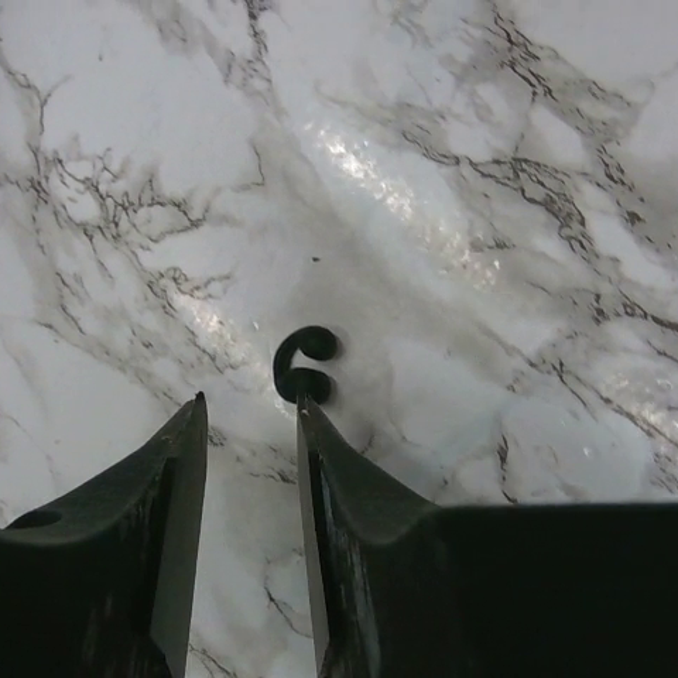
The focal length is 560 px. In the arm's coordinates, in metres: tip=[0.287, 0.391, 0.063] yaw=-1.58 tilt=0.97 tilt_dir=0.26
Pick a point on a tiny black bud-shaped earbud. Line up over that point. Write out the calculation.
Tiny black bud-shaped earbud: at (315, 339)
Spot straight below the gripper: (305, 404)
Error right in the image ≈ 0.006 m
Error up in the image ≈ 0.022 m
Image right, in the arm's axes = (cos(yaw), sin(yaw)) = (cos(-1.58), sin(-1.58)) = (-0.009, -1.000)
Image up, in the arm's axes = (-sin(yaw), cos(yaw)) = (1.000, -0.009)
Move = error right × image right + error up × image up = 0.006 × (-0.009, -1.000) + 0.022 × (1.000, -0.009) = (0.022, -0.006) m
Goal = tip + move = (0.287, 0.391) + (0.022, -0.006) = (0.309, 0.385) m
Length of the move = √(0.022² + (-0.006)²) = 0.023 m
Lined up before moving (within 0.02 m)? 0.023 ≥ 0.02, so no
